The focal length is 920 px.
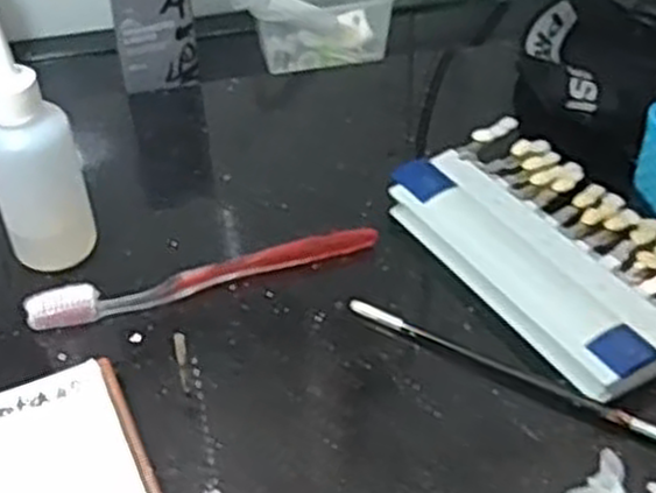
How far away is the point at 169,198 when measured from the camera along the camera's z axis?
0.715 m

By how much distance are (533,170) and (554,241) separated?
0.055m

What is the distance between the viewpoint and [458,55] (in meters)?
0.808

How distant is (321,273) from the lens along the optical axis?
496mm

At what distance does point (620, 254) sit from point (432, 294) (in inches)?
3.66

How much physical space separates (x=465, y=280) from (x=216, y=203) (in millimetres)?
297

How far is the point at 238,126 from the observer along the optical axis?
2.264ft

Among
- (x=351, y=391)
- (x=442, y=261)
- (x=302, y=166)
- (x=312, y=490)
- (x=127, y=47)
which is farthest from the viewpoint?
(x=302, y=166)

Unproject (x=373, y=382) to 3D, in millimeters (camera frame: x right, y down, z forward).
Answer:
(21, 65, 439)

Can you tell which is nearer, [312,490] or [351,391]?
[312,490]

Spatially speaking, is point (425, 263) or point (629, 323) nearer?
point (629, 323)

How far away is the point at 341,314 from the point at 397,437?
79 millimetres

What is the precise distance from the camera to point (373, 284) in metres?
0.488

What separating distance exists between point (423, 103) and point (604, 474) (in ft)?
1.542

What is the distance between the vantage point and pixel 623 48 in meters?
0.604

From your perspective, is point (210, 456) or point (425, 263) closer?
point (210, 456)

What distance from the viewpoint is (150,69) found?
2.098 ft

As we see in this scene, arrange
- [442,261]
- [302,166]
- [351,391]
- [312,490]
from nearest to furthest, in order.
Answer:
[312,490] → [351,391] → [442,261] → [302,166]

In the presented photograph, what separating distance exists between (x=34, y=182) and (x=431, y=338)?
218mm

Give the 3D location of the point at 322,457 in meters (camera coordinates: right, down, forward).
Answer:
(-0.003, 0.093, 0.408)

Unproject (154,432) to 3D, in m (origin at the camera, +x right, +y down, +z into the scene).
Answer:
(-0.079, 0.085, 0.414)

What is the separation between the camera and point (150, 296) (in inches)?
18.84

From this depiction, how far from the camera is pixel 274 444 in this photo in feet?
1.358
